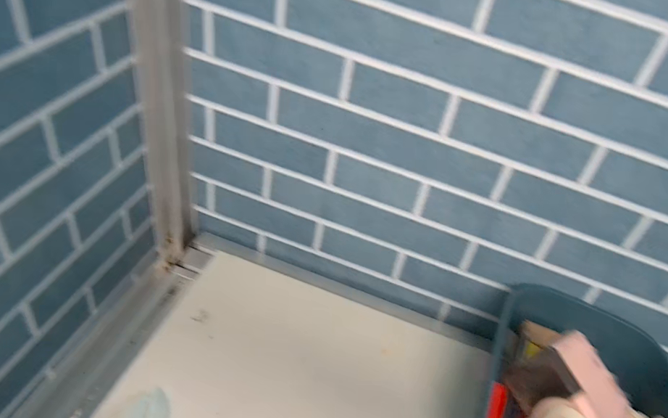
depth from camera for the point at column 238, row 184 Around 53.0 centimetres
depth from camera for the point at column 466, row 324 Around 52.0 centimetres
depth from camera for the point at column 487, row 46 Around 37.4 centimetres
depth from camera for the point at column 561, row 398 Around 35.5 centimetres
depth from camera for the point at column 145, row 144 Around 48.3 centimetres
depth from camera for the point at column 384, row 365 Around 45.4 centimetres
